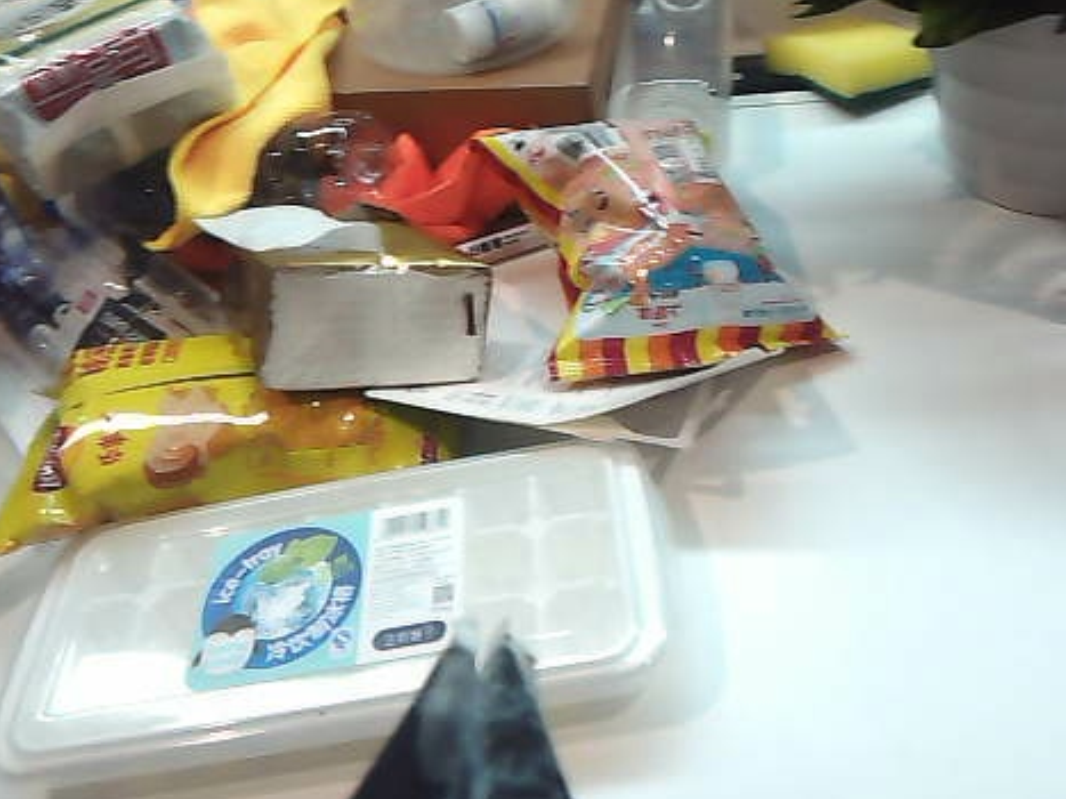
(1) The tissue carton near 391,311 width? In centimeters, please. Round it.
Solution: Roughly 6 cm.
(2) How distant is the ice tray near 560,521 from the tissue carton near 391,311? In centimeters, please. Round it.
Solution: Roughly 12 cm.
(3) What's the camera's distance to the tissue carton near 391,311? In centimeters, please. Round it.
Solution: Roughly 46 cm.
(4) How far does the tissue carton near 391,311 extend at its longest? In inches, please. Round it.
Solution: Roughly 4 in.
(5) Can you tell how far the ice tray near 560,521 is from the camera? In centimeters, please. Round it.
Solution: Roughly 41 cm.
